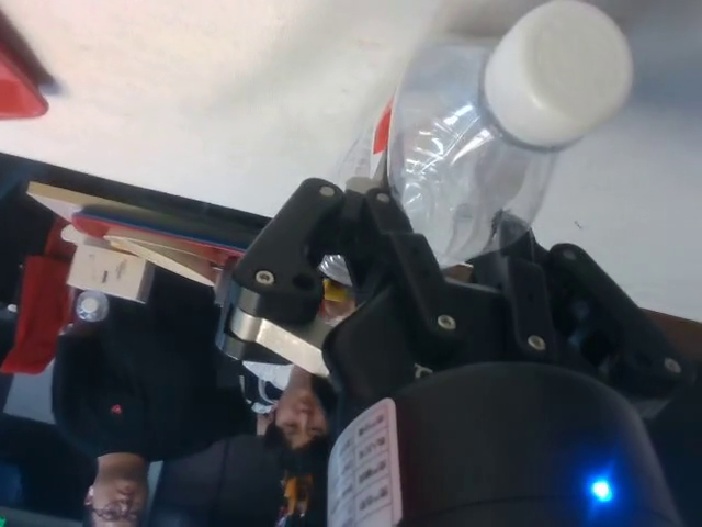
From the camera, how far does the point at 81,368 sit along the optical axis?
5.738ft

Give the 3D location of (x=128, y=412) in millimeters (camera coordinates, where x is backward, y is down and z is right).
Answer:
(-1759, 356, -587)

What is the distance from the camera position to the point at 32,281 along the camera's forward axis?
201.4cm

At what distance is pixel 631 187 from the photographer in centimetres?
35.5

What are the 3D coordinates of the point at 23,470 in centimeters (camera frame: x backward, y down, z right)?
(-352.2, 101.6, -172.4)

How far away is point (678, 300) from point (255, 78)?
46.4 centimetres

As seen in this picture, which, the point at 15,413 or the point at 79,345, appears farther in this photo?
the point at 15,413

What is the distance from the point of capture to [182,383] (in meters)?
1.828

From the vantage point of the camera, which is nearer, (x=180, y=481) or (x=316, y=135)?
(x=316, y=135)

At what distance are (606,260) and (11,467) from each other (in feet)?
12.195

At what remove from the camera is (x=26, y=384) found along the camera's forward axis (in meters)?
3.480

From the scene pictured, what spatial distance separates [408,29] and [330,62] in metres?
0.050

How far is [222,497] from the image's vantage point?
13.483 ft

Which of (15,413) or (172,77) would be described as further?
(15,413)

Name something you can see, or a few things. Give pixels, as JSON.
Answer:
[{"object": "bottle", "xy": [483, 165]}]

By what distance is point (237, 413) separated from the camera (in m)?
2.213

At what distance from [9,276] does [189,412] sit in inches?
26.16

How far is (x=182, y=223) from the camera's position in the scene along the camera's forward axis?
125.1 centimetres
